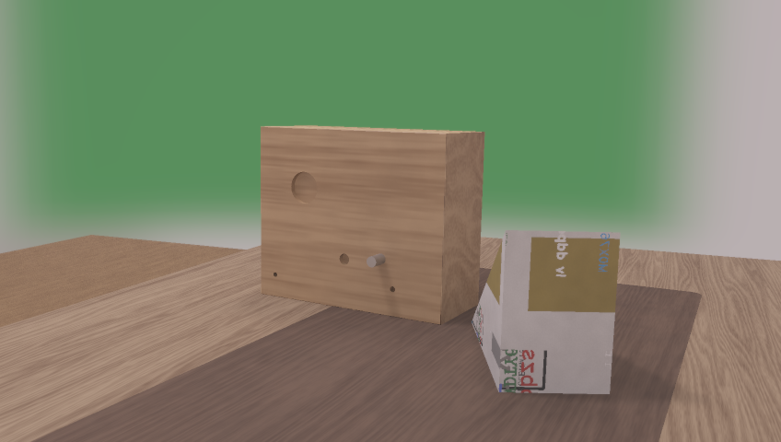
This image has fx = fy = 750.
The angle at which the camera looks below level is 8 degrees.
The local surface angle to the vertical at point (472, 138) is 0 degrees.
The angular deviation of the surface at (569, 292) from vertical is 0 degrees.
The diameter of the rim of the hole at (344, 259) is 0.4 inches.
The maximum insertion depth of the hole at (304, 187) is 0.2 inches.
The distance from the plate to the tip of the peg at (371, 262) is 0.6 inches.
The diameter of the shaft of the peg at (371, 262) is 0.4 inches.
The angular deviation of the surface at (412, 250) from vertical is 0 degrees.
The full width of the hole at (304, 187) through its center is 1.1 inches.
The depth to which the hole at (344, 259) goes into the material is 0.2 inches.
